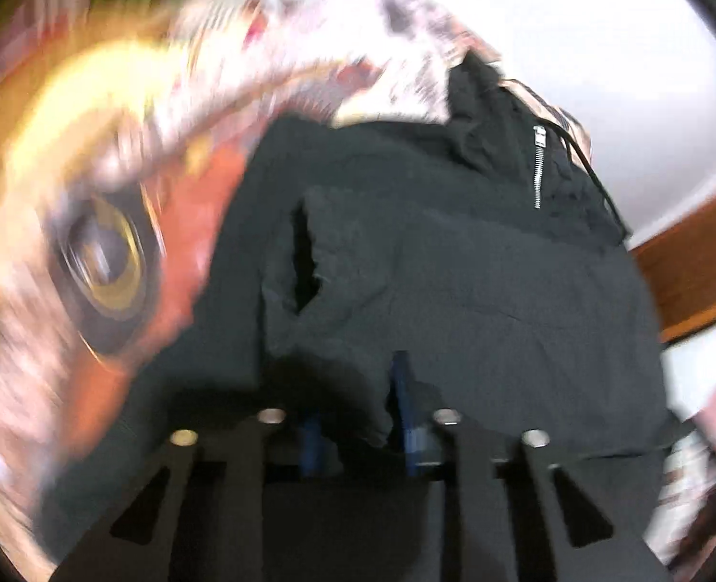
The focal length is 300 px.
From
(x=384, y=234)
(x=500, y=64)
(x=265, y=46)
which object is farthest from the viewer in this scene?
(x=500, y=64)

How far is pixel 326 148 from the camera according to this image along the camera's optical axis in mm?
212

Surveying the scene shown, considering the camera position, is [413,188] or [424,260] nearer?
[424,260]

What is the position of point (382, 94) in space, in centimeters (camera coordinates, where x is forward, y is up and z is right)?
(31.7, 25.2, 3.1)

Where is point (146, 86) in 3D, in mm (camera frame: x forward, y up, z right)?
(185, 207, -217)

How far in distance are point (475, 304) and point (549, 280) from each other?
8.0 cm

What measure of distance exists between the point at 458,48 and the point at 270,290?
0.595 meters

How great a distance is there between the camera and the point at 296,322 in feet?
0.462

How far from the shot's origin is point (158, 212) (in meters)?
0.180

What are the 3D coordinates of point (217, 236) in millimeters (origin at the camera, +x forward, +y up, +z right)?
(176, 35, -92)

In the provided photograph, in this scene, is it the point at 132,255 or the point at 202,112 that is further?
the point at 202,112

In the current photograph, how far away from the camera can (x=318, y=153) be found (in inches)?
8.22

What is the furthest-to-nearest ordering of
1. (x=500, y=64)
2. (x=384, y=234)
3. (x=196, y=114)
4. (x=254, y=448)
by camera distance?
1. (x=500, y=64)
2. (x=196, y=114)
3. (x=384, y=234)
4. (x=254, y=448)

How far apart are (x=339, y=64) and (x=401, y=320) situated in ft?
1.159

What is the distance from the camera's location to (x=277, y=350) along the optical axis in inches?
5.29

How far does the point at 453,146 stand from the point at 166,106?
291mm

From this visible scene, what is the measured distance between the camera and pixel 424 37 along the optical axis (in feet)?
1.182

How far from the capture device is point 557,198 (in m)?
0.238

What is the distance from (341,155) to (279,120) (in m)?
0.078

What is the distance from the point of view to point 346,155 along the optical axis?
0.211 m

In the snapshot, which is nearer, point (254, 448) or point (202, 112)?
point (254, 448)

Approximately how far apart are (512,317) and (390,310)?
0.086 metres

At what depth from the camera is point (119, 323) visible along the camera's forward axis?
0.153m
